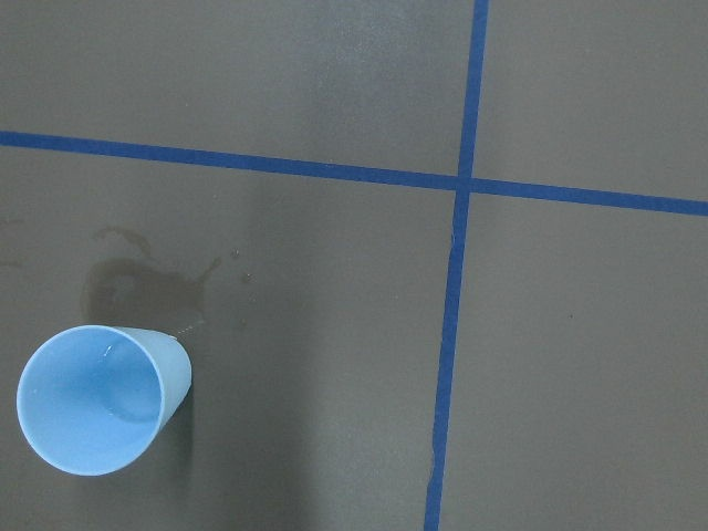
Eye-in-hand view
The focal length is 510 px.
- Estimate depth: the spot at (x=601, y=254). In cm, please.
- 35.3 centimetres
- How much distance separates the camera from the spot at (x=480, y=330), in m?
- 0.350 metres
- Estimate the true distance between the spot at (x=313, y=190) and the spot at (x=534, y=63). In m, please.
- 0.178 metres
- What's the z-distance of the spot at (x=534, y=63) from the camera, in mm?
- 354 millimetres
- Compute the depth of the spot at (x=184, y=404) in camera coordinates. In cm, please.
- 34.5 centimetres
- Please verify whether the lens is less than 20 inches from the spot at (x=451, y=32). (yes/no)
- yes
